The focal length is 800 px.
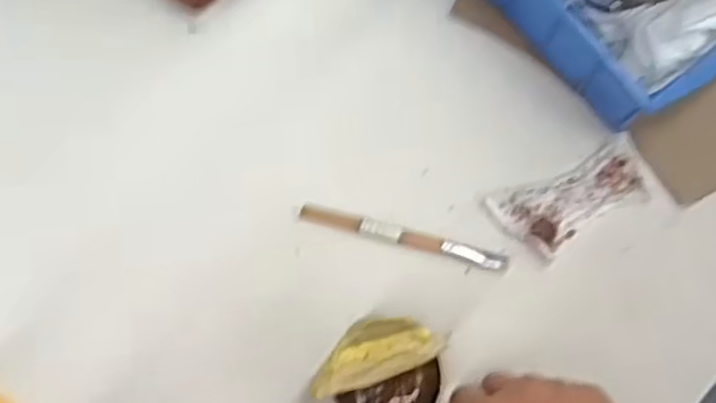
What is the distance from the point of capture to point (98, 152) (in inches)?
20.75

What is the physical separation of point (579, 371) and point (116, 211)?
12.00 inches

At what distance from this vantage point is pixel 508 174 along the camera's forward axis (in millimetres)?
500

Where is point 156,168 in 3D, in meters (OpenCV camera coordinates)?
(-0.132, -0.021, 0.524)

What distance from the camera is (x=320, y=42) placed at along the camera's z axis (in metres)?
0.540

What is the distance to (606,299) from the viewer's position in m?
0.483

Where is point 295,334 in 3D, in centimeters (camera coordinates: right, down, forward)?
(-3.7, 7.8, 47.1)

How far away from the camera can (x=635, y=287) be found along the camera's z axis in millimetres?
485

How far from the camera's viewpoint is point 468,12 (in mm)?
531

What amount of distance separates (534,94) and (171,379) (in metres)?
0.288

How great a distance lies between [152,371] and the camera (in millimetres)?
469

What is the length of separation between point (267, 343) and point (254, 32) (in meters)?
0.214

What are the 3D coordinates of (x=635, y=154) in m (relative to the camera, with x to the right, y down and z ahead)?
(0.176, -0.030, 0.503)

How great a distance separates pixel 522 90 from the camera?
516 millimetres

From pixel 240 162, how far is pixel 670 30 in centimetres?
27.6

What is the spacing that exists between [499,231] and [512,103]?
8.6 cm

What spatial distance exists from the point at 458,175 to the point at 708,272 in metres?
0.166

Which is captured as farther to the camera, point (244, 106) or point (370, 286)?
point (244, 106)

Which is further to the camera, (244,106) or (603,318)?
(244,106)

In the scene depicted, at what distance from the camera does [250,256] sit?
19.41 inches
